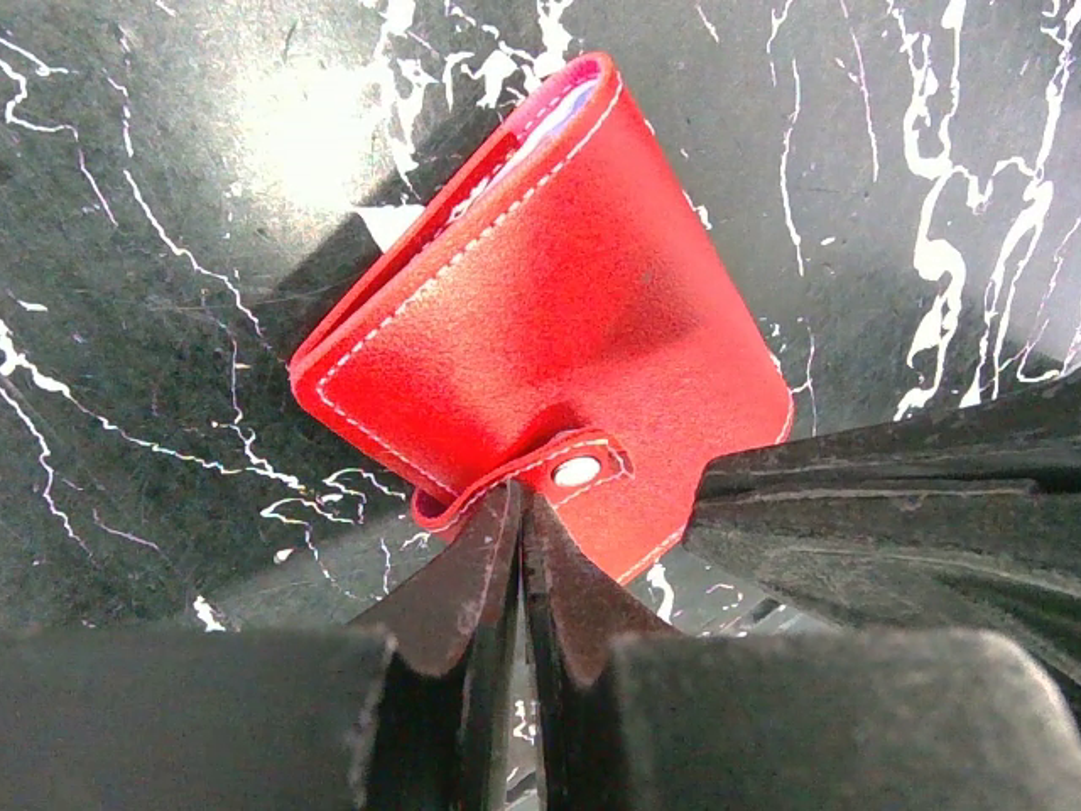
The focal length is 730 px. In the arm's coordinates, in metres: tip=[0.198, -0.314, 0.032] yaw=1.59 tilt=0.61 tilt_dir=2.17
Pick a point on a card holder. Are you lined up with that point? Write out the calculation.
Card holder: at (537, 353)
Where the gripper would land if lowered straight down: (479, 459)
Gap right in the picture ≈ 0.003 m
Gap up in the picture ≈ 0.034 m
Picture right, in the arm's axes = (cos(yaw), sin(yaw)) = (cos(1.59), sin(1.59)) = (-0.019, 1.000)
Picture up, in the arm's axes = (-sin(yaw), cos(yaw)) = (-1.000, -0.019)
Move = gap right * picture right + gap up * picture up = 0.003 * (-0.019, 1.000) + 0.034 * (-1.000, -0.019) = (-0.034, 0.002) m
New position = tip + move = (0.198, -0.314) + (-0.034, 0.002) = (0.164, -0.312) m
Length of the move = sqrt((-0.034)^2 + 0.002^2) = 0.034 m
Lined up (within 0.02 m)? 0.034 >= 0.02, so no
